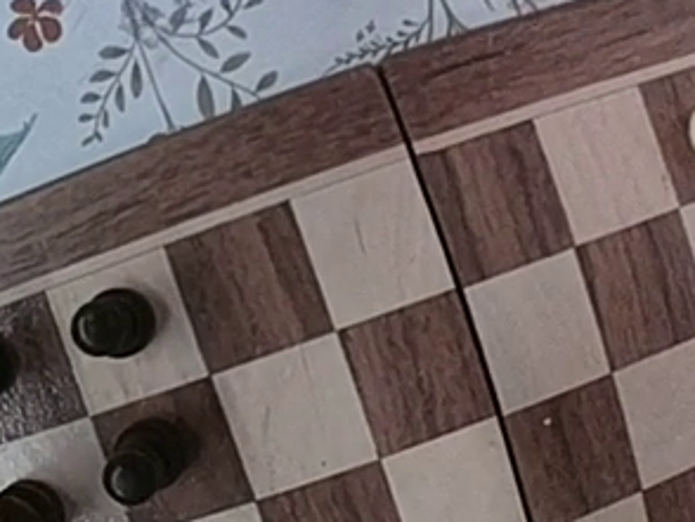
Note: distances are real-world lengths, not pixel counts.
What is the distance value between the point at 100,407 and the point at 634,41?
0.153 metres

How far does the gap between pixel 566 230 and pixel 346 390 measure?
0.062 metres

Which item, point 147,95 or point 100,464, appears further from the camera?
point 147,95

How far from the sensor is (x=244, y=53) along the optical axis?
20.2cm

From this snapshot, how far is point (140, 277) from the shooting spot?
0.572ft

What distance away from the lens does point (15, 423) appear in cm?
17.2

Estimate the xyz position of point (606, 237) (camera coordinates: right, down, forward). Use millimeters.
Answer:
(60, -6, 182)

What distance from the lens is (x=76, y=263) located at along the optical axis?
0.174m

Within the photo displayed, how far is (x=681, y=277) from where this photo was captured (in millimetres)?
183

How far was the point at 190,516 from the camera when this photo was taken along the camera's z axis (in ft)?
0.573

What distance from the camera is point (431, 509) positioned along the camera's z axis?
178mm

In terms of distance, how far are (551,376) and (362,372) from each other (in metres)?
0.044

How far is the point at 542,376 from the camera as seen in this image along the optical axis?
180 mm

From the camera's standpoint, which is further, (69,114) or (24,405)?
(69,114)

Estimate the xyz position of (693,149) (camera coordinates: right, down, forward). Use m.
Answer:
(0.085, -0.027, 0.184)

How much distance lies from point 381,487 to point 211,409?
4.2cm

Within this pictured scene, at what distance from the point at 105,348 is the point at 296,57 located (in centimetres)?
9.1

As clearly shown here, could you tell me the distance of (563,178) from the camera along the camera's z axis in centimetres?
18.1

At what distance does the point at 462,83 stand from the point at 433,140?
15 millimetres

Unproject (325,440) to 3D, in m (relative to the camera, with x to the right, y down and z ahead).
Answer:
(-0.005, 0.040, 0.177)

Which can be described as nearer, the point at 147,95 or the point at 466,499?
the point at 466,499
